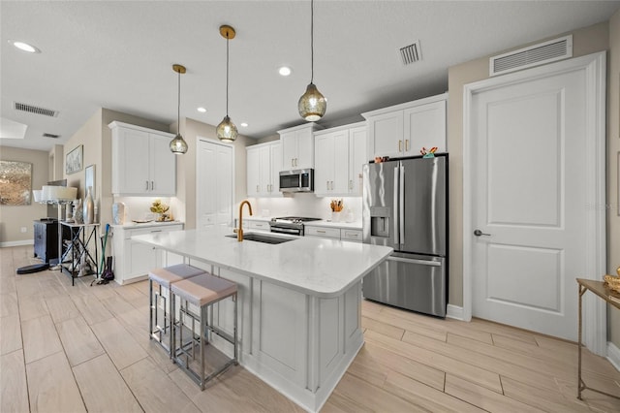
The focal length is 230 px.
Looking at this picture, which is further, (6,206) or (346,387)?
(6,206)

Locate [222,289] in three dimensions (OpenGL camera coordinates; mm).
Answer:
(-656, -620, -1737)

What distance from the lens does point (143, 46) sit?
2.21 meters

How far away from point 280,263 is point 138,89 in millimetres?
3287

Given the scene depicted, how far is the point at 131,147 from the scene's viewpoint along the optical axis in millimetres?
3787

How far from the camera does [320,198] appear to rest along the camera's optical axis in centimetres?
447

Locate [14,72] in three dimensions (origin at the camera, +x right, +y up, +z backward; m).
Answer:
(-3.37, 1.53, -2.64)

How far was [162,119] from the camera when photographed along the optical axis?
13.9ft

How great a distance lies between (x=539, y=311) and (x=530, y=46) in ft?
8.31

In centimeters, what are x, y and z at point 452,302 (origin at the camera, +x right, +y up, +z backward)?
(159, -107, -258)

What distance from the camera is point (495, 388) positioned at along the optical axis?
5.38 ft

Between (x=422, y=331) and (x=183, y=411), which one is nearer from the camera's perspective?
(x=183, y=411)

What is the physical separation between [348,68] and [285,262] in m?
2.30

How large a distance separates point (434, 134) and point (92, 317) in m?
4.44

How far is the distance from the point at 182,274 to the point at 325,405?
59.1 inches

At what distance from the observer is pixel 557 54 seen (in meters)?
2.08

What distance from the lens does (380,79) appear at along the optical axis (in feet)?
9.34

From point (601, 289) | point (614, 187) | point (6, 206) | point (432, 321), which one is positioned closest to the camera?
point (601, 289)

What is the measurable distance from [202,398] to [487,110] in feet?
11.8

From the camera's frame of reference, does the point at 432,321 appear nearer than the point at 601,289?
No

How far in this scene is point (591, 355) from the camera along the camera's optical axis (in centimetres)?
195

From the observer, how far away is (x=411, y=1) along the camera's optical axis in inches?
68.1

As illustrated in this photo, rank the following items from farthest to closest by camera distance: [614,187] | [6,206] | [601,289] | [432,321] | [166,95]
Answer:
1. [6,206]
2. [166,95]
3. [432,321]
4. [614,187]
5. [601,289]
